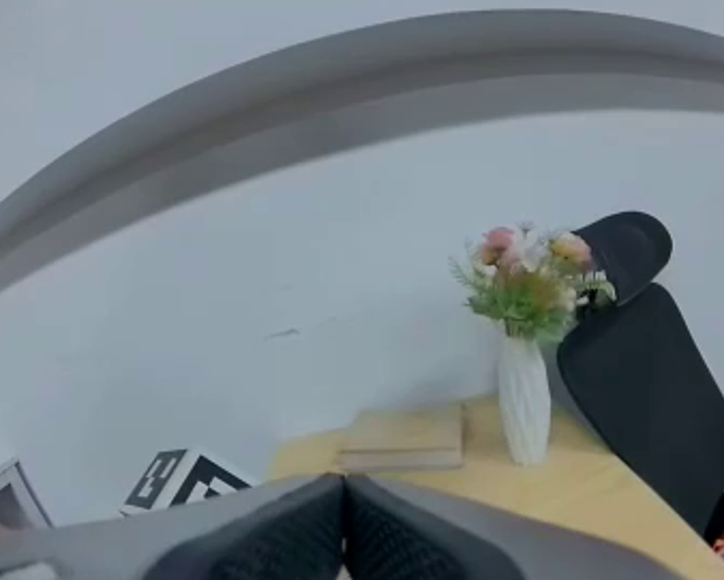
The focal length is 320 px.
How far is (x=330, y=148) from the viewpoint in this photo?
674 mm

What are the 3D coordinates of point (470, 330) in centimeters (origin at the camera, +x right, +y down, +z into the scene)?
(24.2, 8.9, 70.2)

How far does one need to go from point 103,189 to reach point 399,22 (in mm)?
782

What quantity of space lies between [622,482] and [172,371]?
931 mm

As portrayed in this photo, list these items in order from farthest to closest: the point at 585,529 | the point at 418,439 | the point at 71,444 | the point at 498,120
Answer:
the point at 71,444 → the point at 498,120 → the point at 418,439 → the point at 585,529

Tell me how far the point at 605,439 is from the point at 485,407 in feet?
0.898

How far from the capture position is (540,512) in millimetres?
349

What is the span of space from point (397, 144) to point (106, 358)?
91.9 cm

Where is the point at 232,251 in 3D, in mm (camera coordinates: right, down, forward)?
(-290, -89, 694)

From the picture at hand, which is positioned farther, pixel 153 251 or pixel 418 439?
pixel 153 251

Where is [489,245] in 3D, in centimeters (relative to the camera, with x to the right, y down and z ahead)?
(17.4, -6.3, 42.9)

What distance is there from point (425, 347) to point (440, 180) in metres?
0.366

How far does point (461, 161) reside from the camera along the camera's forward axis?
67.4 cm

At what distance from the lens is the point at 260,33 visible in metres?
0.493

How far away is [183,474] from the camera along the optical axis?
0.598 ft

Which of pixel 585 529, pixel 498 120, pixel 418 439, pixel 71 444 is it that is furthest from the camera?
pixel 71 444

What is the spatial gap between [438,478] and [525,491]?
0.470 ft

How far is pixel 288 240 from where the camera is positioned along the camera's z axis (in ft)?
2.268

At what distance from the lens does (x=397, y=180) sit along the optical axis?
67.9 centimetres

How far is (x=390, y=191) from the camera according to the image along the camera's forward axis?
0.681 m

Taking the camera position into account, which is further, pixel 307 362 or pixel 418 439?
pixel 307 362

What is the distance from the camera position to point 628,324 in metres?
0.570

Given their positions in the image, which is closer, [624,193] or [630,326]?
[630,326]
